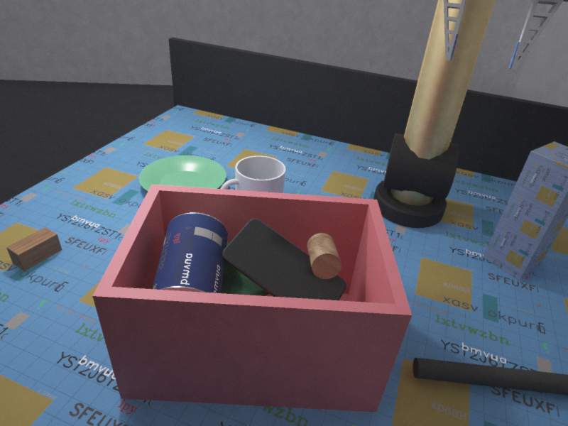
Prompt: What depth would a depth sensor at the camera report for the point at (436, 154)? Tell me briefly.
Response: Estimated at 74.5 cm.

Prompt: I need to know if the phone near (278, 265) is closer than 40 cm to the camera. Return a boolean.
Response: false

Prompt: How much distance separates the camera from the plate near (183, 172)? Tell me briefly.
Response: Roughly 90.5 cm from the viewpoint.

